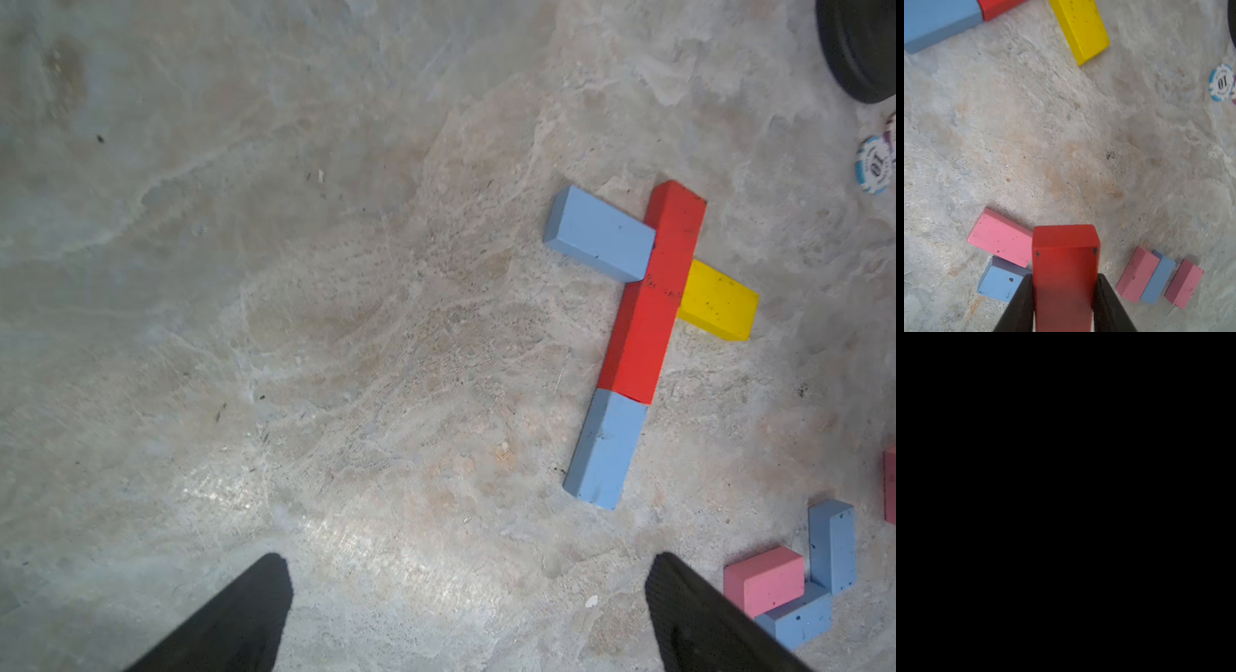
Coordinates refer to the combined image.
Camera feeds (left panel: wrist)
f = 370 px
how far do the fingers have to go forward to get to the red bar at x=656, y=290 0.142 meters
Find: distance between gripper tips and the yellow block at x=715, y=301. 0.213 meters
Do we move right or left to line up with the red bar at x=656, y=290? right
